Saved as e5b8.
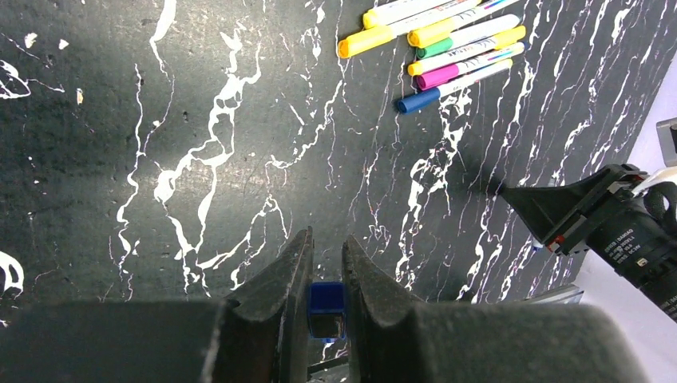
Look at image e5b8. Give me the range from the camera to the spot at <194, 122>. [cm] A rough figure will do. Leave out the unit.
21
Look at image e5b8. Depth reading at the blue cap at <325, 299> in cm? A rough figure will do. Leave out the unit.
12
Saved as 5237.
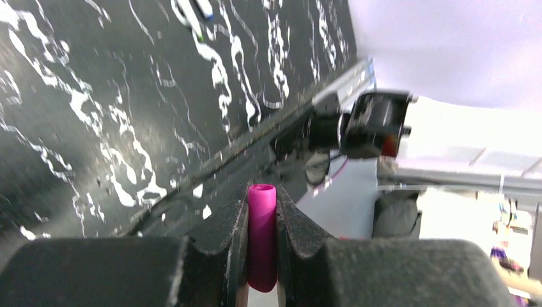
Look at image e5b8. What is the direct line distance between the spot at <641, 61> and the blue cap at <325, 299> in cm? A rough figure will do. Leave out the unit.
64
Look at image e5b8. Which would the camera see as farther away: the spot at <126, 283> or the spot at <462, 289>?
spot at <462, 289>
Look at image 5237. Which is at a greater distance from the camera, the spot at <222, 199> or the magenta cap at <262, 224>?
spot at <222, 199>
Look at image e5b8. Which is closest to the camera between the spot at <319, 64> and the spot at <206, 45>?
spot at <206, 45>
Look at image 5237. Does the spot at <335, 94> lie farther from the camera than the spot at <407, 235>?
no
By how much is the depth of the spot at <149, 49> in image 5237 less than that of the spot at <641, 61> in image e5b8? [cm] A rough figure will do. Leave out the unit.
25
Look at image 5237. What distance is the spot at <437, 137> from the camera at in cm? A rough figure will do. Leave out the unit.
31
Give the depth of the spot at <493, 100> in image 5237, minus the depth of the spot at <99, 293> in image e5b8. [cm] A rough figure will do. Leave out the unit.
31
